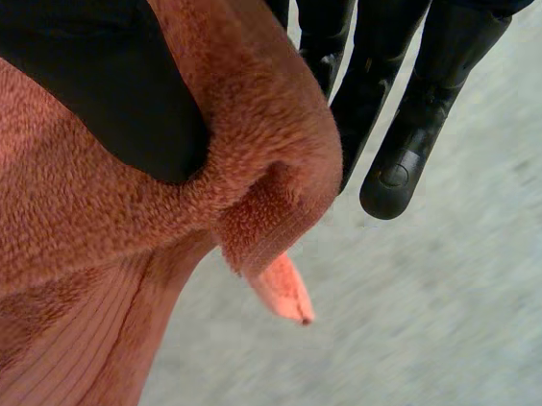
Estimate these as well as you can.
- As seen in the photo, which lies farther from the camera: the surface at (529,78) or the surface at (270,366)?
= surface at (270,366)
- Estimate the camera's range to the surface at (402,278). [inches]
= 13.9
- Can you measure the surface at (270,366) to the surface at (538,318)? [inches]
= 10.0
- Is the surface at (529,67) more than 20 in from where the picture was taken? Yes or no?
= No.
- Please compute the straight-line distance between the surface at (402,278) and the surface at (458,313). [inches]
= 2.4
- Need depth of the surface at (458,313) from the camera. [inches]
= 13.8
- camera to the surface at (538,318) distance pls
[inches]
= 13.4
